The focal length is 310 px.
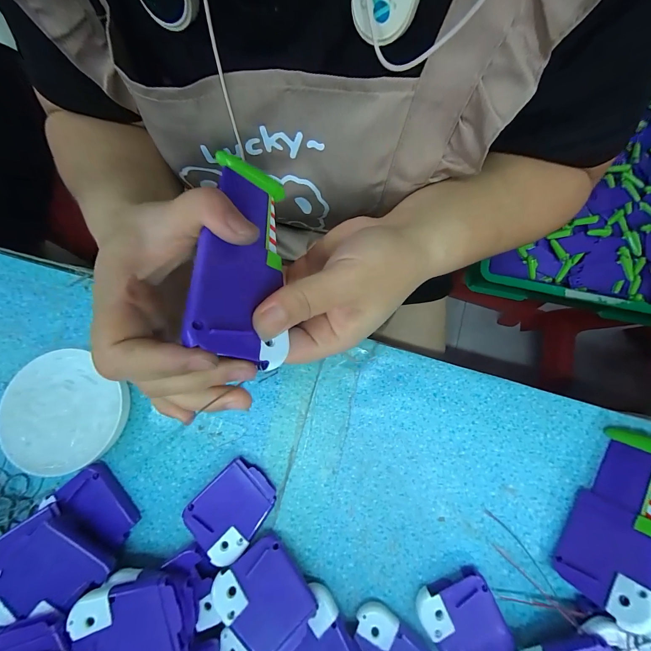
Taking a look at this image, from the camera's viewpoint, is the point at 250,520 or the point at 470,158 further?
the point at 250,520

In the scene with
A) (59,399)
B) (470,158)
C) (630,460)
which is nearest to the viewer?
(470,158)

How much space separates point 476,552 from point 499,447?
0.08m

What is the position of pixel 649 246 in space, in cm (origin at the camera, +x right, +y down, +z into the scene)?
(58.0, -14.1, 53.3)

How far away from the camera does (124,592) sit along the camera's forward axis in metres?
0.20

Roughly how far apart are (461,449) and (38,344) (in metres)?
0.36

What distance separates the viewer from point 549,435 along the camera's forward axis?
0.798ft

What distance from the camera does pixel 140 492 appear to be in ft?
0.80

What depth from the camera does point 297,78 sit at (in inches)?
7.05

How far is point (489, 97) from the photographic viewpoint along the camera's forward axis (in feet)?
0.52

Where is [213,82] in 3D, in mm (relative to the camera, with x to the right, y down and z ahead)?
(-63, -137, 175)

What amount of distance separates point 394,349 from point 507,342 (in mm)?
914

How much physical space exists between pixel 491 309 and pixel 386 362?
3.078 feet

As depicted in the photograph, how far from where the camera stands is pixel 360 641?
0.21 metres

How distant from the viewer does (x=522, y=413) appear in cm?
24.7

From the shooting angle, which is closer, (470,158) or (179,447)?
(470,158)

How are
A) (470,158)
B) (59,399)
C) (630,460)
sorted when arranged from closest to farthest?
1. (470,158)
2. (630,460)
3. (59,399)

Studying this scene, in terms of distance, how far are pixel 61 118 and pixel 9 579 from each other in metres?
0.34

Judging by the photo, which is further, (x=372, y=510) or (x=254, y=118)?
(x=372, y=510)

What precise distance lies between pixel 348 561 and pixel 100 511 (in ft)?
0.61

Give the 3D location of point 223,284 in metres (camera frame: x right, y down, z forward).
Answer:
(-0.048, -0.019, 0.148)

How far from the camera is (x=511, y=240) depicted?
227 millimetres

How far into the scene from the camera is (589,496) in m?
0.23
